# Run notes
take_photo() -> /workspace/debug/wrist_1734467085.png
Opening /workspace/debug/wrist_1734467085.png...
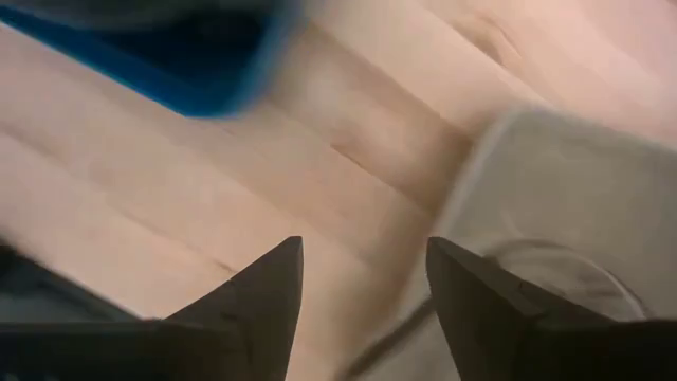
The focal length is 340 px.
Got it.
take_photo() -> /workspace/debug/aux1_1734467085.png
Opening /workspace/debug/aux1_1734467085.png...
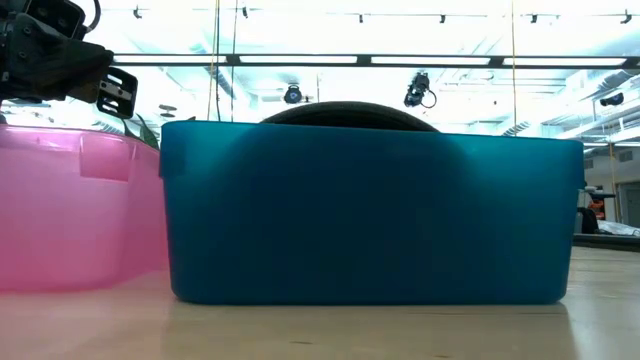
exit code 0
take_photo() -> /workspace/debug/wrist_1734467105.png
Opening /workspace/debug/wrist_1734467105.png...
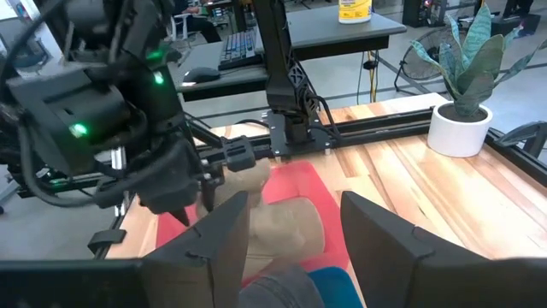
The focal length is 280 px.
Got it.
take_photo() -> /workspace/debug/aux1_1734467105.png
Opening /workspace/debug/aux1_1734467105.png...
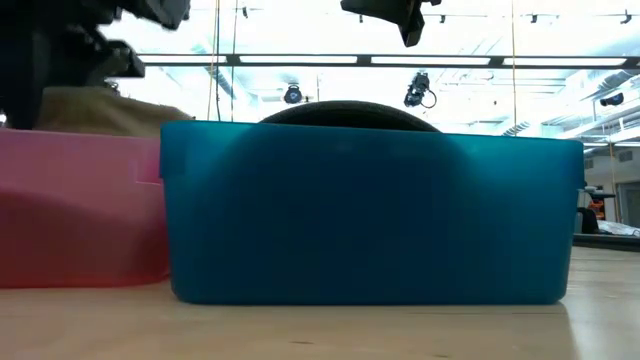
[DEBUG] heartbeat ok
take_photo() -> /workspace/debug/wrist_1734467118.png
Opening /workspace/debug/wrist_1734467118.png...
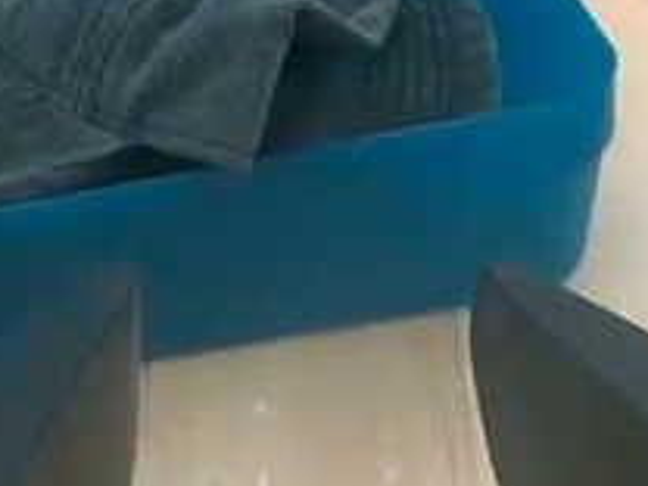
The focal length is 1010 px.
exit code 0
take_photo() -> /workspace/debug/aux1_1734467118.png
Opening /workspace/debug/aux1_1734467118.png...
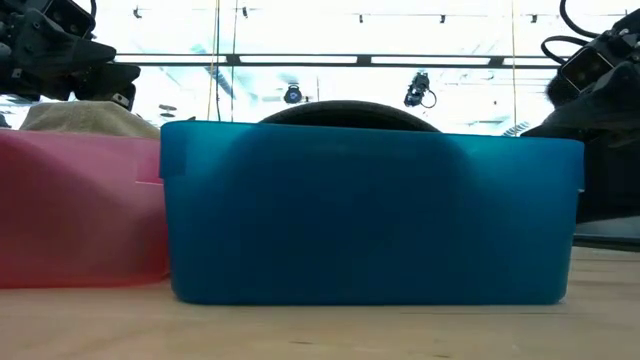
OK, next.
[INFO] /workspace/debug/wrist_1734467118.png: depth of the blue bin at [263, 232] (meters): 0.25
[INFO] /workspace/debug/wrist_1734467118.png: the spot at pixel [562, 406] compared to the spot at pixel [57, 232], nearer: spot at pixel [562, 406]
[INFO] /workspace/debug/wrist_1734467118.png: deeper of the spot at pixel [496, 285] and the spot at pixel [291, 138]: spot at pixel [291, 138]
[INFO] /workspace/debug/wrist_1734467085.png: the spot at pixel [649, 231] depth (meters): 0.21
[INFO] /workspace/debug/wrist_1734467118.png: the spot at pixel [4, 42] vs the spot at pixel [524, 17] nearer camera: spot at pixel [4, 42]
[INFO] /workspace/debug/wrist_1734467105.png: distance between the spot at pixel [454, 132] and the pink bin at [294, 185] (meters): 0.31
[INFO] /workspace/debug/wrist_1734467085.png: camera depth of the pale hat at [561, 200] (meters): 0.20
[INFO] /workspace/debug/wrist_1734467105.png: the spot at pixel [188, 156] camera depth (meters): 0.26
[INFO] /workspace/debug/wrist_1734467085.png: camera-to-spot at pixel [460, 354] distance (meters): 0.08
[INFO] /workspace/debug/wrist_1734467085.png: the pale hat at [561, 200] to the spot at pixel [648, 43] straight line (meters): 0.10
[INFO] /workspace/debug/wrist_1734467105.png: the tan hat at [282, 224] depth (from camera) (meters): 0.33
